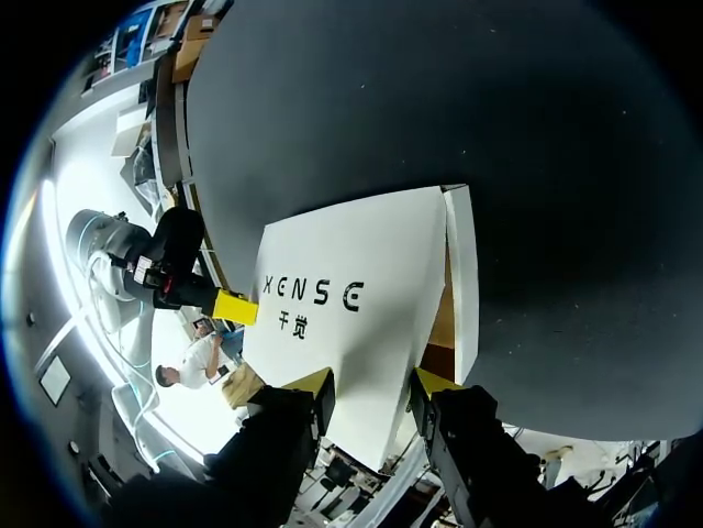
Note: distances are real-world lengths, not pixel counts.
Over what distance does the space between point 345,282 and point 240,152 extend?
0.293 m

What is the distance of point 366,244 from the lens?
138 mm

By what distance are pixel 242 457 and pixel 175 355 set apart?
352.2cm

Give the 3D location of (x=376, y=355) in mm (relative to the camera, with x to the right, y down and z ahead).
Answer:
(4, 41, 122)

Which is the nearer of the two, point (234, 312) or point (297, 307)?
point (297, 307)

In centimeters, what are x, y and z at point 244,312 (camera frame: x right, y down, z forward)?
(-14.0, 3.6, 23.4)

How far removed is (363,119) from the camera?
0.146 metres

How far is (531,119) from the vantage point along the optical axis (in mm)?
81

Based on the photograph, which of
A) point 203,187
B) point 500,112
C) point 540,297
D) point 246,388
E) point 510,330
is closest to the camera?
point 500,112

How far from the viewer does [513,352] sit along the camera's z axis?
15.5cm

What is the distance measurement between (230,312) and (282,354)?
3.64 inches

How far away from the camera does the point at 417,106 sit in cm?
11.8

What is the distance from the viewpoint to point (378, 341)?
4.83 inches

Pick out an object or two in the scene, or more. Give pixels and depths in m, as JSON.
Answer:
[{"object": "white lid", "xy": [352, 298], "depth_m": 0.140}, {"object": "dark worktop", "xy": [438, 109], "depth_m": 0.112}, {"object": "open box", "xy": [466, 275], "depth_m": 0.128}]

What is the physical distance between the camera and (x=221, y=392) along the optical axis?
208.5 centimetres

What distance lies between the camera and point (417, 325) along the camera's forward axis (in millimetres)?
112

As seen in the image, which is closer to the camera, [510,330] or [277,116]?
[510,330]

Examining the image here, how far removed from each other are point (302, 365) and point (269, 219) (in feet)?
0.703
